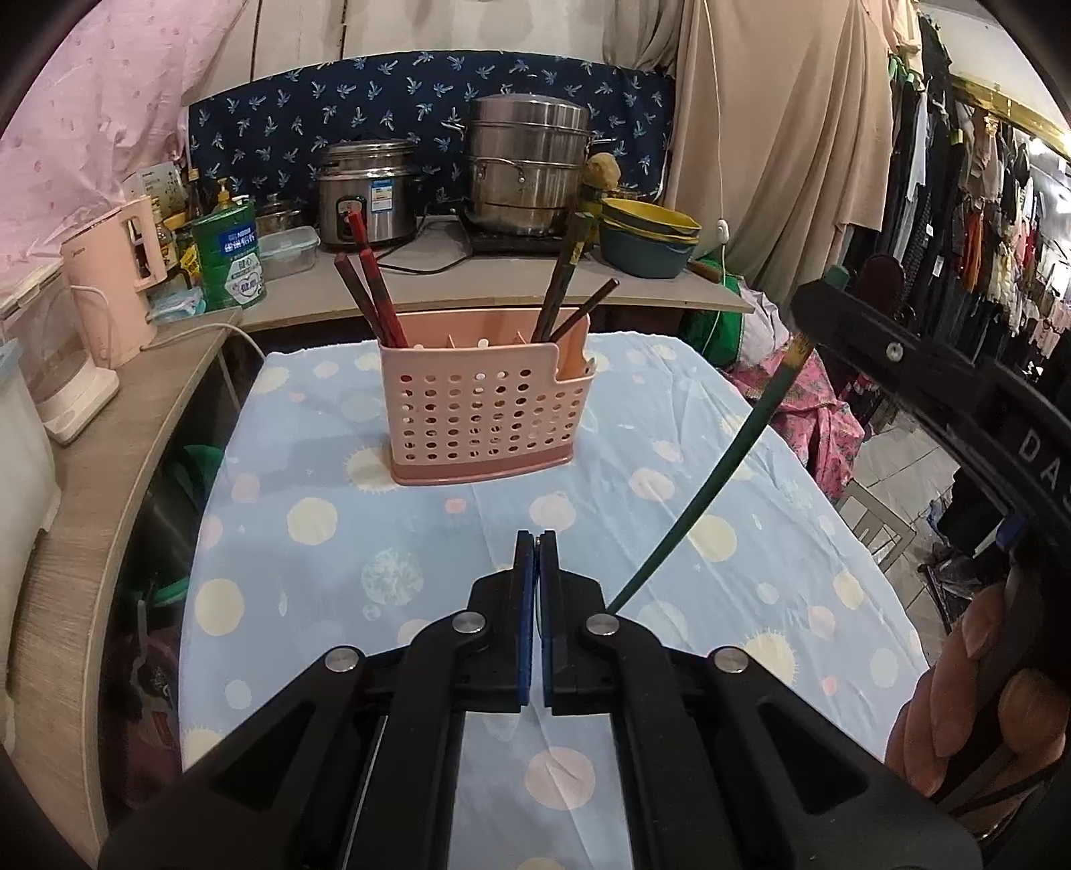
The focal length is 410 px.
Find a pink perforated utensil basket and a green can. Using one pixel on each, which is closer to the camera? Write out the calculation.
Pink perforated utensil basket: pixel (481, 403), depth ~ 33.6 cm
Green can: pixel (225, 237), depth ~ 48.0 cm
Depths: 33.6 < 48.0
Closer: pink perforated utensil basket
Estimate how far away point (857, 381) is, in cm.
95.2
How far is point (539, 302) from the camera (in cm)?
70.3
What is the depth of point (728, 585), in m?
0.327
